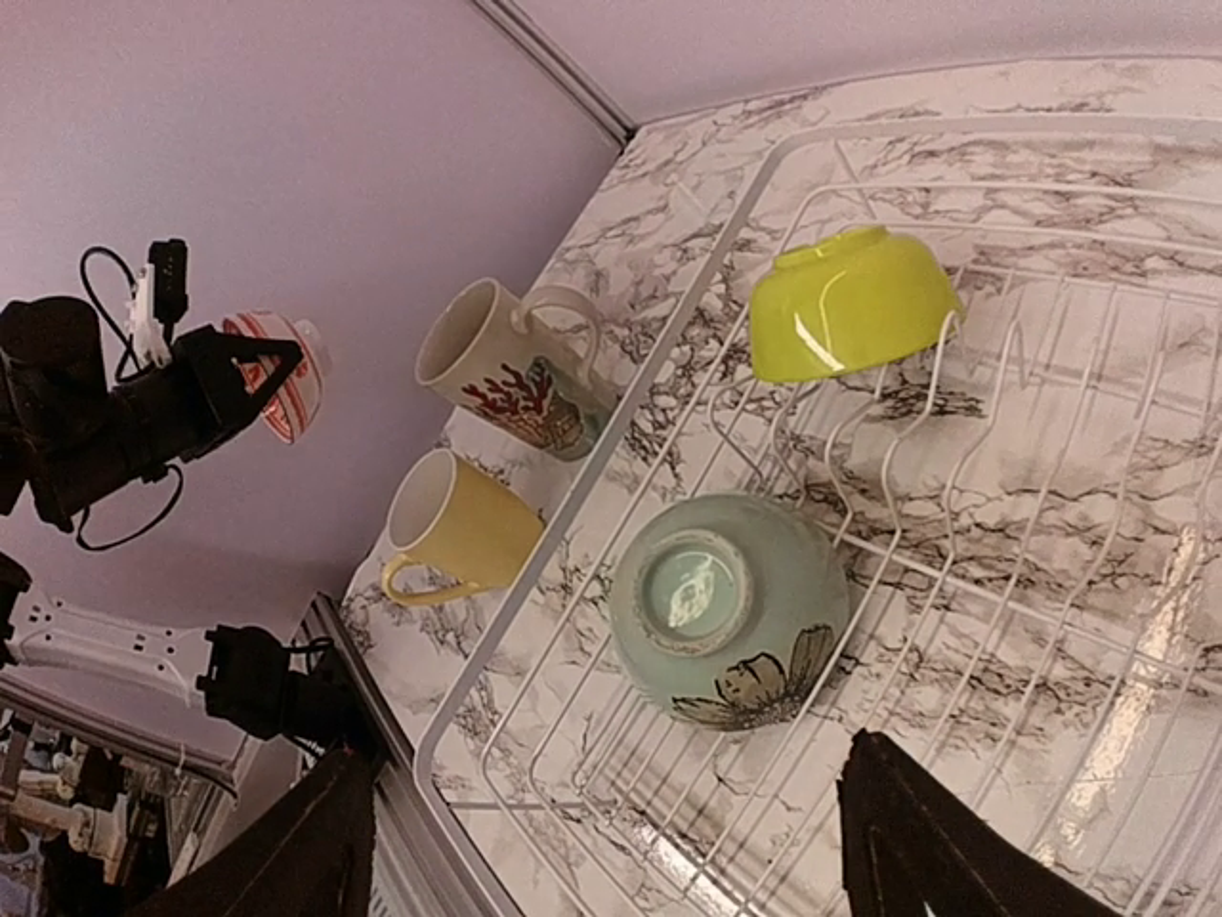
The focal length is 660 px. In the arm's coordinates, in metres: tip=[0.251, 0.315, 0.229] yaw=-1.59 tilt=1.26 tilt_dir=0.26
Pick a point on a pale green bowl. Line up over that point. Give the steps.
Pale green bowl: pixel (728, 591)
Spot straight below the gripper: (938, 827)
Gap right in the picture ~ -0.043 m
Gap up in the picture ~ 0.102 m
Picture right, in the arm's axes = (cos(yaw), sin(yaw)) = (cos(-1.59), sin(-1.59)) = (-0.019, -1.000)
Picture up, in the arm's axes = (-sin(yaw), cos(yaw)) = (1.000, -0.019)
Move = gap right * picture right + gap up * picture up = -0.043 * (-0.019, -1.000) + 0.102 * (1.000, -0.019) = (0.103, 0.041) m
New position = tip + move = (0.251, 0.315) + (0.103, 0.041) = (0.354, 0.356) m
Length of the move = sqrt(0.103**2 + 0.041**2) = 0.111 m
Lined up before moving (within 0.02 m)? 0.111 >= 0.02, so no
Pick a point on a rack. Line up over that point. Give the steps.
Rack: pixel (1007, 486)
Spot straight below the gripper: (938, 827)
Gap right in the picture ~ 0.074 m
Gap up in the picture ~ 0.143 m
Picture right, in the arm's axes = (cos(yaw), sin(yaw)) = (cos(-1.59), sin(-1.59)) = (-0.019, -1.000)
Picture up, in the arm's axes = (-sin(yaw), cos(yaw)) = (1.000, -0.019)
Move = gap right * picture right + gap up * picture up = 0.074 * (-0.019, -1.000) + 0.143 * (1.000, -0.019) = (0.142, -0.077) m
New position = tip + move = (0.251, 0.315) + (0.142, -0.077) = (0.393, 0.238) m
Length of the move = sqrt(0.142**2 + (-0.077)**2) = 0.162 m
Lined up before moving (within 0.02 m)? 0.162 >= 0.02, so no
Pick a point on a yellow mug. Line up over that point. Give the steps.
Yellow mug: pixel (455, 520)
Spot straight below the gripper: (938, 827)
Gap right in the picture ~ -0.236 m
Gap up in the picture ~ 0.224 m
Picture right, in the arm's axes = (cos(yaw), sin(yaw)) = (cos(-1.59), sin(-1.59)) = (-0.019, -1.000)
Picture up, in the arm's axes = (-sin(yaw), cos(yaw)) = (1.000, -0.019)
Move = gap right * picture right + gap up * picture up = -0.236 * (-0.019, -1.000) + 0.224 * (1.000, -0.019) = (0.228, 0.232) m
New position = tip + move = (0.251, 0.315) + (0.228, 0.232) = (0.479, 0.547) m
Length of the move = sqrt(0.228**2 + 0.232**2) = 0.325 m
Lined up before moving (within 0.02 m)? 0.325 >= 0.02, so no
